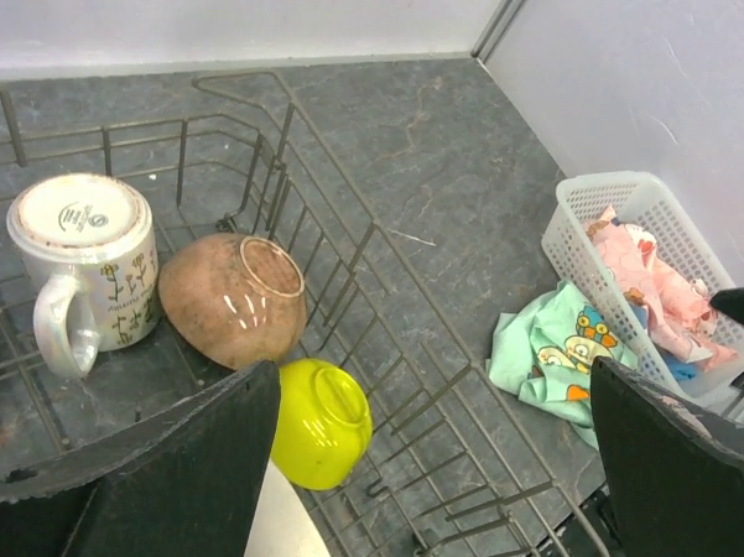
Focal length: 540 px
Input: Starting from the middle of the photo, should the arm slide right or left to avoid the speckled tan glazed bowl located at (232, 277)?
Output: right
Input: Where should a robot be, right or left of the white patterned mug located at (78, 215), to push it away from the side edge of the picture it's nearest?
Output: left
Input: If the camera had to dodge the white patterned mug, which way should it dodge, left or right?
Output: right
